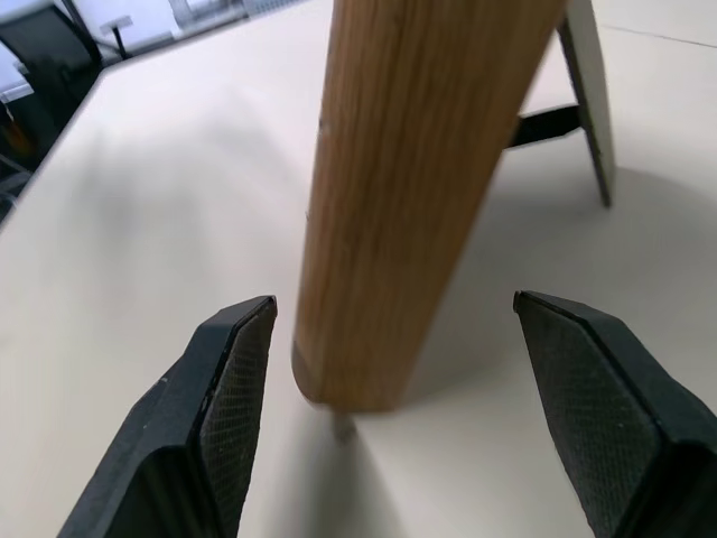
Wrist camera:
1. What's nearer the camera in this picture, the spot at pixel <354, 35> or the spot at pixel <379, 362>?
spot at pixel <354, 35>
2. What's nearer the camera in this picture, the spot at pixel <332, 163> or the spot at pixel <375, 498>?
spot at pixel <332, 163>
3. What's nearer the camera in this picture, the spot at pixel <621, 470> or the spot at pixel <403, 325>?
spot at pixel <621, 470>
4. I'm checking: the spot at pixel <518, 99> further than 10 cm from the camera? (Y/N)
N
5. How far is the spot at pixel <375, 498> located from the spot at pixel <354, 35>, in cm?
10.3
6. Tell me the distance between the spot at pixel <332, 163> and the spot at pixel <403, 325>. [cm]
4.0
